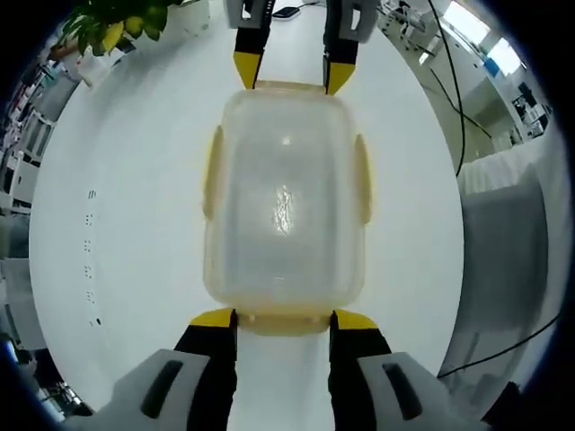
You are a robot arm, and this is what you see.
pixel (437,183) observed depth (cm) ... 20.5
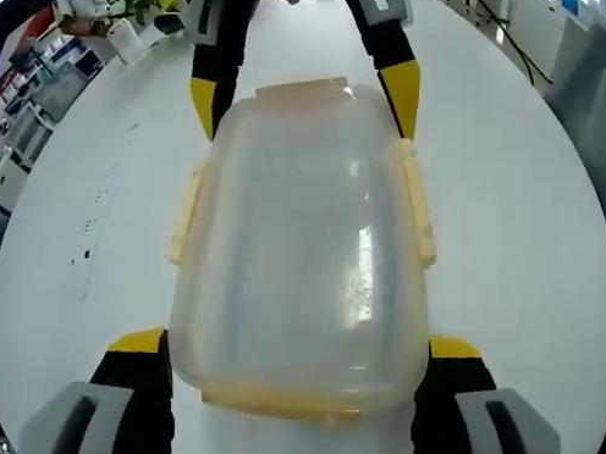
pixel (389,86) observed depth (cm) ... 11.2
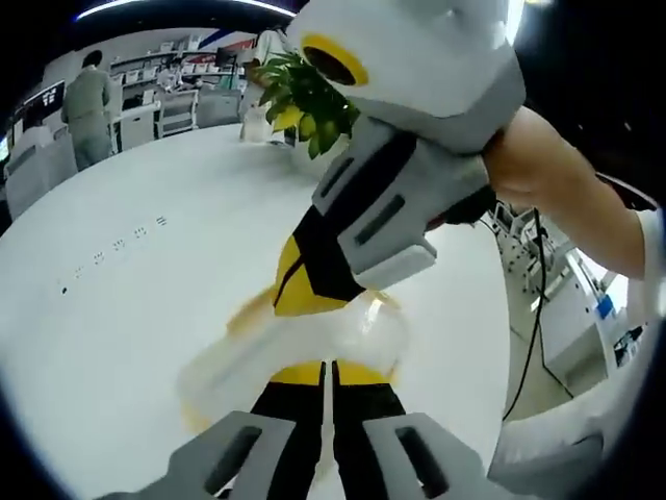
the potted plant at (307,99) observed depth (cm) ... 34.7
